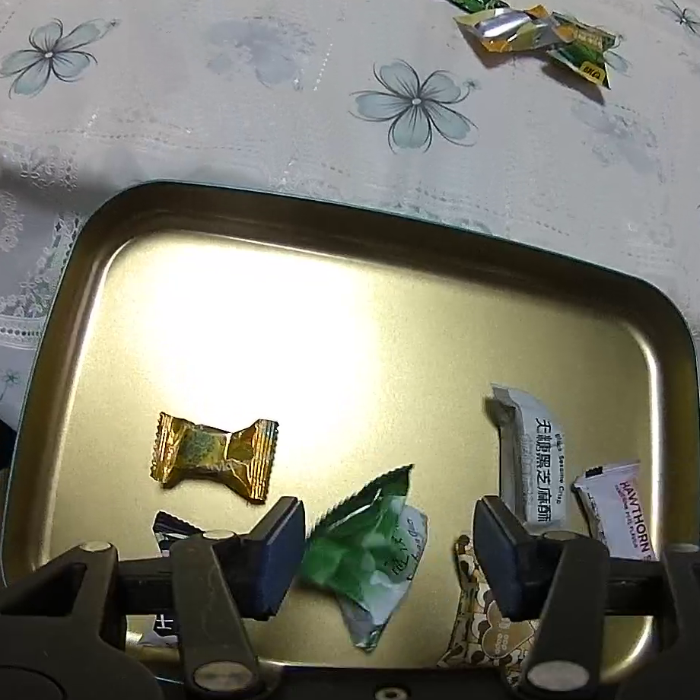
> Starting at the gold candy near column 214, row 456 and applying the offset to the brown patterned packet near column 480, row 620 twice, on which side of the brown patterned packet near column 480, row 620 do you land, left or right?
right
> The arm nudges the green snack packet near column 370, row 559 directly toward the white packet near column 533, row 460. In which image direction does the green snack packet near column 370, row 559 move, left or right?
right
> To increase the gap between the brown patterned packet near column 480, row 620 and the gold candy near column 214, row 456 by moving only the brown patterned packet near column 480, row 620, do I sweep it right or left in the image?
right
